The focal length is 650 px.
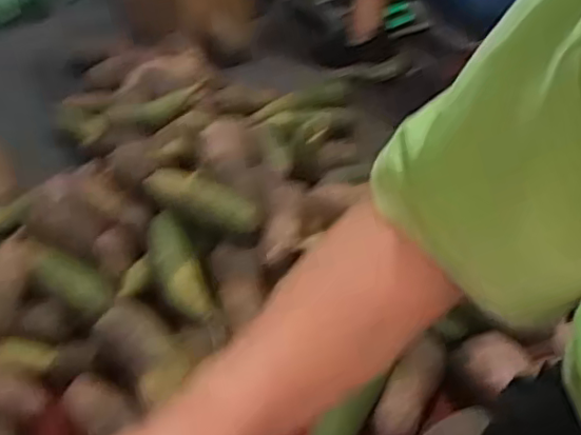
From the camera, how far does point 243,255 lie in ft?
2.76

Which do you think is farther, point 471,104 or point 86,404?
point 86,404

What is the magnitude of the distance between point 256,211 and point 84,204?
0.831 ft

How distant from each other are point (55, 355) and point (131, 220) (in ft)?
0.72

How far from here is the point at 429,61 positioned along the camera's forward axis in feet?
4.68

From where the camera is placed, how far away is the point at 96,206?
0.95 metres

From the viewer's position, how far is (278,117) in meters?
1.29

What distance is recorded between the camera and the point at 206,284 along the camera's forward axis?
839 mm

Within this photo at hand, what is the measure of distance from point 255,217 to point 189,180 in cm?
11.5

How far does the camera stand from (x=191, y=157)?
1.07 m

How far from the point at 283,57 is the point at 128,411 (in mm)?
1038

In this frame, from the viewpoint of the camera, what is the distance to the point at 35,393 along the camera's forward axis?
788mm

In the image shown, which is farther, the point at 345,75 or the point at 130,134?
the point at 345,75

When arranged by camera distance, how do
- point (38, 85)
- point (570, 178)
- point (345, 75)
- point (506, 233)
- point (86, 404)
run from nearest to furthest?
point (570, 178) → point (506, 233) → point (86, 404) → point (345, 75) → point (38, 85)

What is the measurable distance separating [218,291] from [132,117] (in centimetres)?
54.7

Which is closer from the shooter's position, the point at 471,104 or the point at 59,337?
the point at 471,104

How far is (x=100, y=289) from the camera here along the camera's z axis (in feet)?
2.82

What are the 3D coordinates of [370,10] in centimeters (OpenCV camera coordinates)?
(17.8, -46.0, 148.1)

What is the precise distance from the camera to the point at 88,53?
1.53 m

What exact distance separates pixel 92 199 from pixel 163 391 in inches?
13.79

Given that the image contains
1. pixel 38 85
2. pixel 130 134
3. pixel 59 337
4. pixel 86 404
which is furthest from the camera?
pixel 38 85

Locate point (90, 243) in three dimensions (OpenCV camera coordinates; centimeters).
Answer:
(-28.0, 3.8, 91.4)

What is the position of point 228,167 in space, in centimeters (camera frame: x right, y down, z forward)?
(-8.8, -6.9, 92.4)
